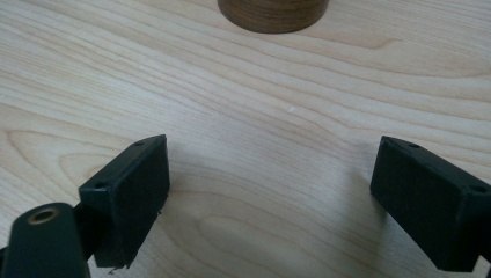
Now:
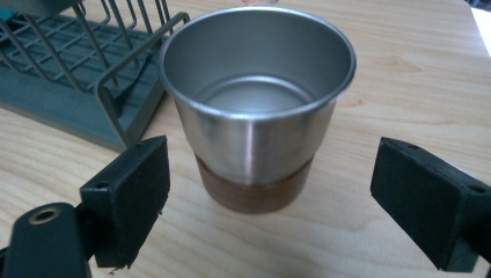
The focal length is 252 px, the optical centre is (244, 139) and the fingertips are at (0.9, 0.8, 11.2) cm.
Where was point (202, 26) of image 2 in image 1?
out of view
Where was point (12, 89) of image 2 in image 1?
out of view
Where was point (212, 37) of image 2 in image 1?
out of view
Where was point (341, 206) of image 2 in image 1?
[361, 30]
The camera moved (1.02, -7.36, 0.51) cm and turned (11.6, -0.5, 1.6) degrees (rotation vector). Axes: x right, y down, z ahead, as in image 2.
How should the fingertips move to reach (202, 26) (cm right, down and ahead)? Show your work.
In image 1: out of view, so can't triangulate
Depth by eye ≈ 11.7 cm
Right of the camera = (x − centre x) × depth / focal length = (202 − 244) × 11.7 / 252 = -1.9 cm
Down from the camera = (y − centre y) × depth / focal length = (26 − 139) × 11.7 / 252 = -5.2 cm
From the fingertips = (right, down, depth) − fingertips = (-1.9, -5.2, 11.7) − (0.9, 0.8, 11.2) = (-2.8, -6.0, 0.5) cm
Between the fingers? no
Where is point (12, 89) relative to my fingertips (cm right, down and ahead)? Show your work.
In image 1: out of view, so can't triangulate
Depth by eye ≈ 19.4 cm
Right of the camera ≈ -18.1 cm
Down from the camera ≈ -3.9 cm
From the fingertips = (right, down, depth) − fingertips = (-18.1, -3.9, 19.4) − (0.9, 0.8, 11.2) = (-19.0, -4.7, 8.2) cm
Between the fingers? no
